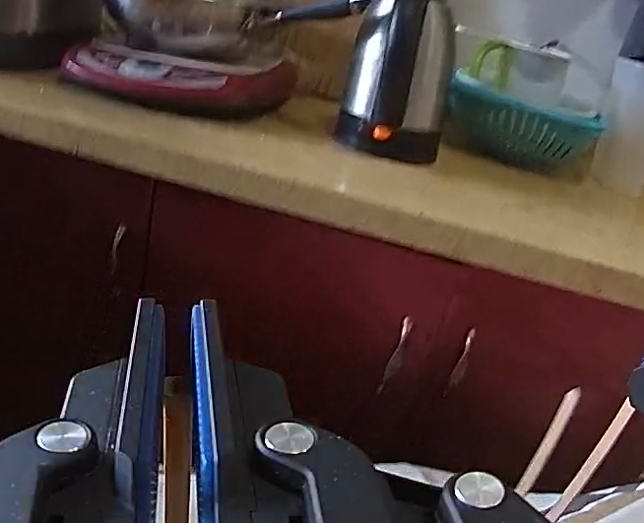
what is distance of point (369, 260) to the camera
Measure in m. 0.667 m
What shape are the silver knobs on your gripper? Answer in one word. Round
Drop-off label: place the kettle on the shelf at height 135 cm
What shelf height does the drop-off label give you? 135 cm
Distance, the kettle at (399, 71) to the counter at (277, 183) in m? 0.228 m
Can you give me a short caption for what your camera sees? A gripper faces a kitchen counter lined with appliances and containers above dark red cabinets.
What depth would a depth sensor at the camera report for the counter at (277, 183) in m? 0.646 m
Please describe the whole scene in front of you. I'm looking at a kitchen with a tan countertop running above dark red cabinets with metal handles. On the counter are a red appliance with a pan on it, a silver and black kettle with an orange light, and a teal basket. My black gripper with blue-lined jaws is in the foreground, and two pointed wooden sticks show at the lower right.
